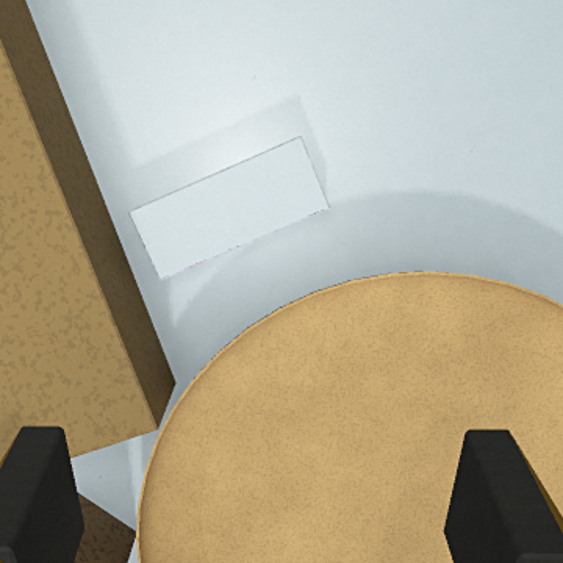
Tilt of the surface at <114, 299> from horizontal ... 90°
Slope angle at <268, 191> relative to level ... 0°
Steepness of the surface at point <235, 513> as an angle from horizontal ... 0°
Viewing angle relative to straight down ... 10°
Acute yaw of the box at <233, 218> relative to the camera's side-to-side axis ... 23°
